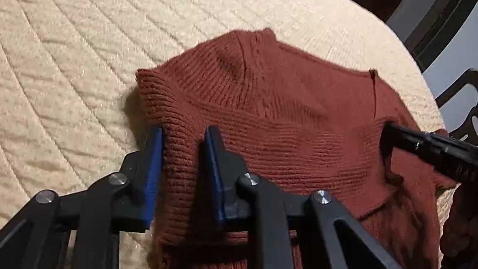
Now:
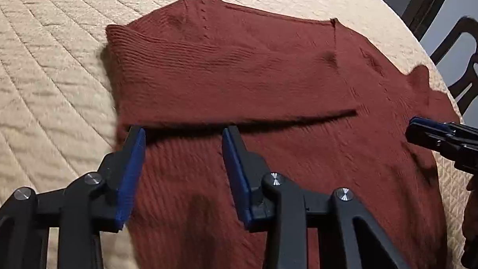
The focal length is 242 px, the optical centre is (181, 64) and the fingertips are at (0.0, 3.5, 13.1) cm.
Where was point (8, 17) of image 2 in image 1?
out of view
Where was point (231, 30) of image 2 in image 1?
[287, 82]
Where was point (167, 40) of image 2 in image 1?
[219, 108]
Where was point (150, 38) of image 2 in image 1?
[198, 101]
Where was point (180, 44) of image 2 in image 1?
[234, 117]
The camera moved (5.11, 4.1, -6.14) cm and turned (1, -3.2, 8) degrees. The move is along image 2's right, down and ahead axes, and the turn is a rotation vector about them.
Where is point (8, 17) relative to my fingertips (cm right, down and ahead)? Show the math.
Match in image 1: out of view, so can't triangulate
Estimated depth ≈ 22.5 cm
Right of the camera ≈ -20.1 cm
Down from the camera ≈ -5.4 cm
Offset = (right, down, depth) - fingertips = (-20.1, -5.4, 22.5) - (0.0, 3.5, 13.1) = (-20.1, -8.9, 9.4) cm
Would the fingertips close on that exact spot? no
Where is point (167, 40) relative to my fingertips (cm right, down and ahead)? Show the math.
Match in image 1: (219, 108)
Lens distortion: small
Without the rotation = (219, 108) rotated by (-1, 3.2, -8) degrees = (239, 106)
Parallax in x = 239 - 167 = 72 px
Pixels from centre = 239 - 181 = 58 px
Depth = (focal length * move right - pixels from centre * move ahead) / parallax = (242 * 5.11 - 58 * (-6.14)) / 72 = (1236.62 - (-356.12)) / 72 = 1592.74 / 72 = 22.1 cm
Right of the camera = (x - centre x) * depth / focal length = (167 - 181) * 22.1 / 242 = -1.3 cm
Down from the camera = (y - centre y) * depth / focal length = (40 - 64) * 22.1 / 242 = -2.2 cm
Offset = (right, down, depth) - fingertips = (-1.3, -2.2, 22.1) - (0.0, 3.5, 13.1) = (-1.3, -5.7, 9.0) cm
Would the fingertips close on that exact spot? no
